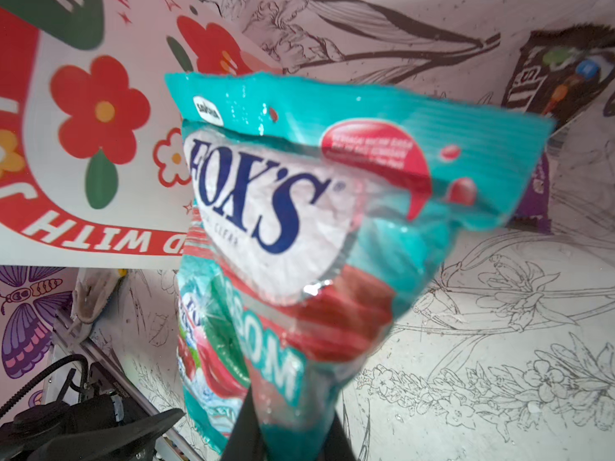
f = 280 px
Input: What's the distance from my viewpoint to the brown wrapper seen at 570,63?
1: 347 millimeters
2: 1564 millimeters
3: 737 millimeters
4: 163 millimeters
Output: 4
Input: How far is the spot at 278,249 to the packet seen at 308,221? No need to be exact.
Output: 9 millimeters
Input: The packet seen at 308,221 is how far from the camera?
1: 34 millimeters
2: 10 millimeters
3: 19 millimeters
4: 64 millimeters
Output: 4
